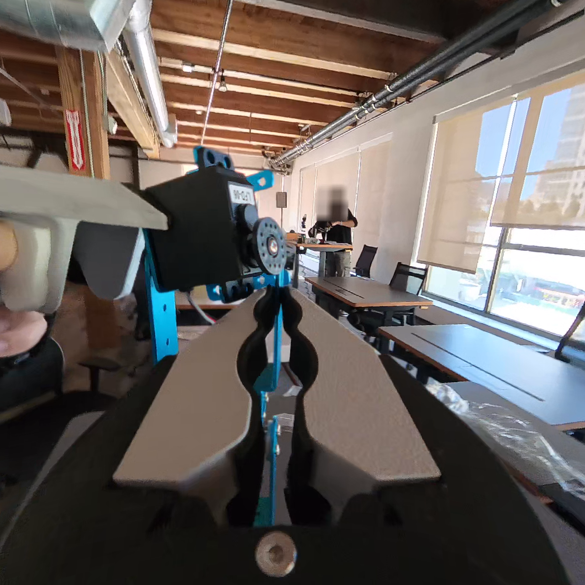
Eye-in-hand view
Q: distance between the round horn at 270,246 and the black servo motor at 201,233, in m? Just the number. 0.03
How far is the spot at 573,334 away from the spot at 167,217, in m? Just the number. 2.88
As seen in the photo, which lies farther from the camera: the spot at 573,334 or the black servo motor at 201,233? spot at 573,334
The round horn at 270,246 is how far from the camera, in m? Just the number. 0.13
Guess how far the spot at 111,319 is from the lens. Measure in m. Just the number. 3.32
